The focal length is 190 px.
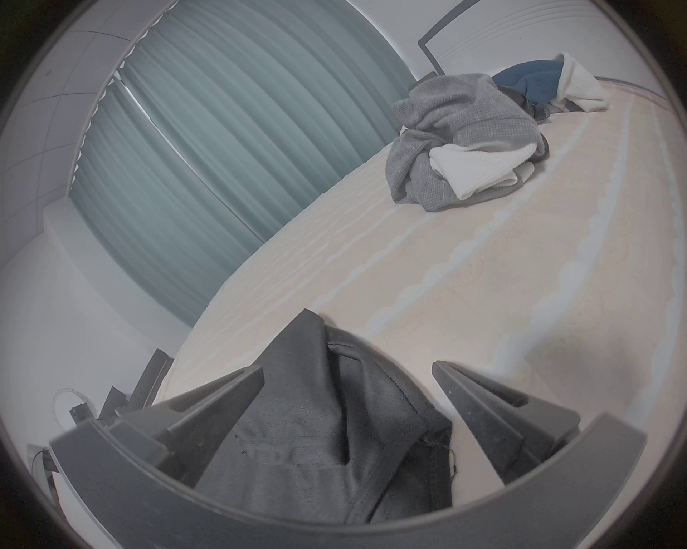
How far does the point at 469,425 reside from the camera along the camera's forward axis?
0.054 m

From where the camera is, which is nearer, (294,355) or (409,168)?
(294,355)

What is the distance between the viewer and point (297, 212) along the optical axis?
138.0cm

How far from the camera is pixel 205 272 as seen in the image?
5.129ft

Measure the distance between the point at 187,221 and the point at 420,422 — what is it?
1.915 metres

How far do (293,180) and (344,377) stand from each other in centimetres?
141.8

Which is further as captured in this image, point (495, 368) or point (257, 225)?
point (257, 225)

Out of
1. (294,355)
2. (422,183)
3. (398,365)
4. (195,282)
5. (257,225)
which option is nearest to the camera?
(398,365)

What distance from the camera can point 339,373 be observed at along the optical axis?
113mm

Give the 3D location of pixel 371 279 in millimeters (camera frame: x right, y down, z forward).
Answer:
(28, 5, 186)

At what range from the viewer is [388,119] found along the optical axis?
1109mm

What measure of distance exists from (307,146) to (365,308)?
54.39 inches

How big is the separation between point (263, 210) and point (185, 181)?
0.732m

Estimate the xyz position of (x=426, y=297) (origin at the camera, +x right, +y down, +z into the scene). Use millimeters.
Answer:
(62, 17, 129)

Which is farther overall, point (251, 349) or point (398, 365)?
point (251, 349)

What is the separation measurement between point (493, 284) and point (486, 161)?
0.406 ft

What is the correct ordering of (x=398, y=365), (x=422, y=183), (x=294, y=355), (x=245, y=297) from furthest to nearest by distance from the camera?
(x=245, y=297), (x=422, y=183), (x=294, y=355), (x=398, y=365)

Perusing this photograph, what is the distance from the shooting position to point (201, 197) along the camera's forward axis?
1203mm

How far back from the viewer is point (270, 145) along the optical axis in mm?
1098

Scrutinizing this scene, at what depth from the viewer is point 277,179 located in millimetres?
1234

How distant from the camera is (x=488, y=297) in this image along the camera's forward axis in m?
0.097

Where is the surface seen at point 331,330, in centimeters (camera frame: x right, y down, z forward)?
(-1.0, 4.6, 14.9)

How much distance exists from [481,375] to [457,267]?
8.1 cm
